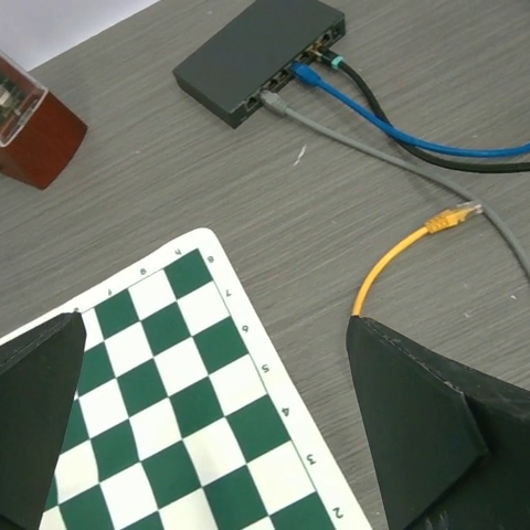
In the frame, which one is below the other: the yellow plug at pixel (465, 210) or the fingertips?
The fingertips.
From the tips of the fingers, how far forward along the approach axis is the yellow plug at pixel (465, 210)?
186 millimetres.
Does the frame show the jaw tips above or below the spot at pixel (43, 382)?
Above.
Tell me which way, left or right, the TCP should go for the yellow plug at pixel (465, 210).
Right.
